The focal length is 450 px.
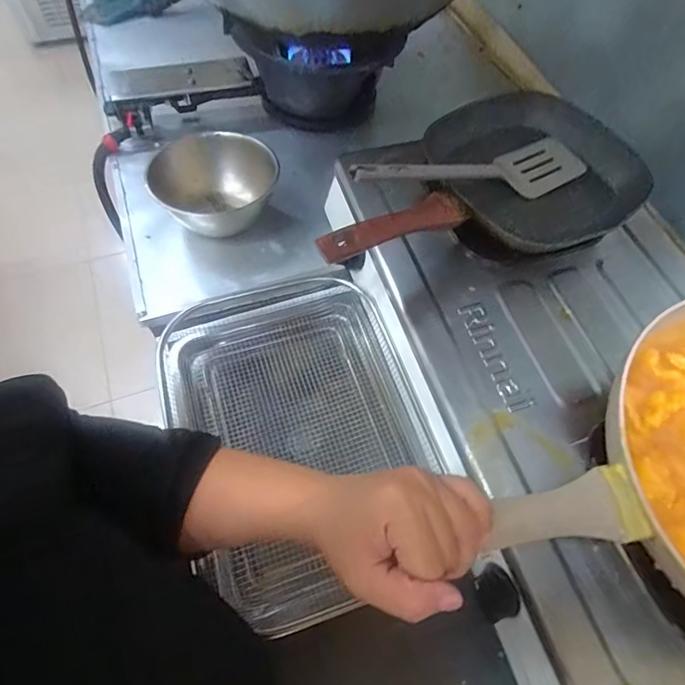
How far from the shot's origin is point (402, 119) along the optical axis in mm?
1190

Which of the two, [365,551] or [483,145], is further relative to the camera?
[483,145]

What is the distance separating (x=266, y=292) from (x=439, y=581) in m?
0.474

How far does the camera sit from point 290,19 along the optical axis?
1.957 ft

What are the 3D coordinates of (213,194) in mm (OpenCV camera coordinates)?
(-210, -241, 736)

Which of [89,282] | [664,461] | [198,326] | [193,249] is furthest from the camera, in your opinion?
[89,282]

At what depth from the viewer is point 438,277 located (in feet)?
1.748

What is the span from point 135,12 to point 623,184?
104.6 cm

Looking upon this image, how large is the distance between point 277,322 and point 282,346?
1.34 inches

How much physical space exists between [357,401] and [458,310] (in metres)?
0.180

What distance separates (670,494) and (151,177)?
759mm

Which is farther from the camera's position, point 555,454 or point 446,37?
point 446,37

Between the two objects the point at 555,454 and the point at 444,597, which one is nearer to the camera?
the point at 444,597

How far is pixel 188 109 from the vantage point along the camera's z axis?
0.832 m

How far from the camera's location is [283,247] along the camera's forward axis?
2.268 feet

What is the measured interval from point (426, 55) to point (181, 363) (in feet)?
3.072

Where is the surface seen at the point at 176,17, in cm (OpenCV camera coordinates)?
(-37.1, -72.5, 101.0)

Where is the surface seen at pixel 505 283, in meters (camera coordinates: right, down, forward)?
(0.194, -0.070, 0.539)

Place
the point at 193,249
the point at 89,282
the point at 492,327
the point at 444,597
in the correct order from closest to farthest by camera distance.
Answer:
1. the point at 444,597
2. the point at 492,327
3. the point at 193,249
4. the point at 89,282

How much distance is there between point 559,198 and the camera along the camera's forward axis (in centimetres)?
56.7

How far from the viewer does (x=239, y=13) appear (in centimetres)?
61.1

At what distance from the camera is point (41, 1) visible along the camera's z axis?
1.993m

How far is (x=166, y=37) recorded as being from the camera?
1.031 meters
